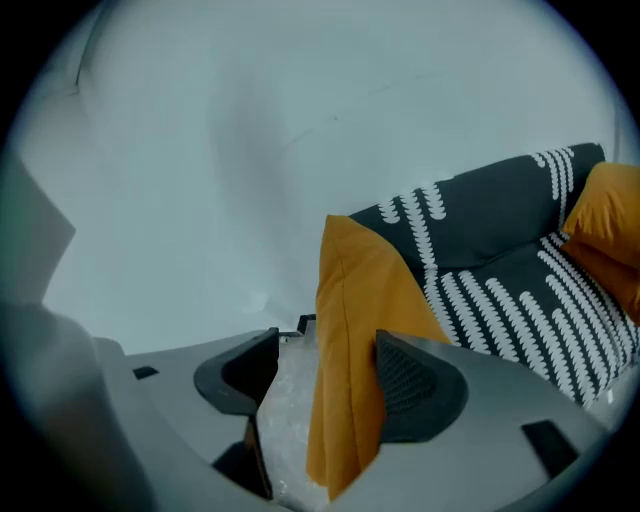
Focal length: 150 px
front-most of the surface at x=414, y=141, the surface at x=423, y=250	the surface at x=414, y=141
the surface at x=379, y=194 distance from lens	42.8 centimetres
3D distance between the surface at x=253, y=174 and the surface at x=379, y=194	41.3 centimetres
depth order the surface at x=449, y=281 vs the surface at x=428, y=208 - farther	the surface at x=449, y=281
